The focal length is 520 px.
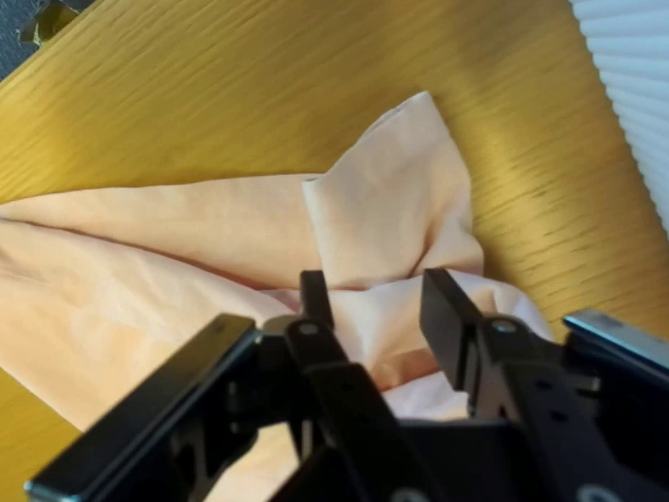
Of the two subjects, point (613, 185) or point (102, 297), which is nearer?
point (613, 185)

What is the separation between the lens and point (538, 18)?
0.649 feet

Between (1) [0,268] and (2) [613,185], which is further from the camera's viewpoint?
(1) [0,268]

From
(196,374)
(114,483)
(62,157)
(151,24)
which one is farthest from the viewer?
(62,157)

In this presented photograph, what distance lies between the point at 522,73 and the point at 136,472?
0.626 ft

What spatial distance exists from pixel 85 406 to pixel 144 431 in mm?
244

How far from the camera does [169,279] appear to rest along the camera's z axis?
0.812 feet

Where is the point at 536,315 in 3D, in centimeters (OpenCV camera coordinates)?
(8.3, 2.7, 22.6)

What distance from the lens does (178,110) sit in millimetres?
224

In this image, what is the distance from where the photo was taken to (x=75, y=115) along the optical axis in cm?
23.1

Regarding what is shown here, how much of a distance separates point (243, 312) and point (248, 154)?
0.073 metres

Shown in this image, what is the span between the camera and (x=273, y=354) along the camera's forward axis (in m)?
0.123

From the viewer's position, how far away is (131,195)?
9.52 inches

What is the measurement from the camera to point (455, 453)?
9.0 cm

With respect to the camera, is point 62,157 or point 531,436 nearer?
point 531,436

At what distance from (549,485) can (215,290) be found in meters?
0.190

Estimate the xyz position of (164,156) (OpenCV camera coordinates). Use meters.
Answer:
(-0.078, -0.043, 0.233)

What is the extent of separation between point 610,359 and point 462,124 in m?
0.120

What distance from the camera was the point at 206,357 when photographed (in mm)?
111

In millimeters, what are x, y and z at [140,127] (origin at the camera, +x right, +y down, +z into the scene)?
(-88, -56, 229)

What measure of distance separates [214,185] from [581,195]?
0.154 m

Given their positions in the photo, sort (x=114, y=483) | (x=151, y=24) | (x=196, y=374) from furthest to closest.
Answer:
(x=151, y=24), (x=196, y=374), (x=114, y=483)

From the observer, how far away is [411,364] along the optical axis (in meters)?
0.244
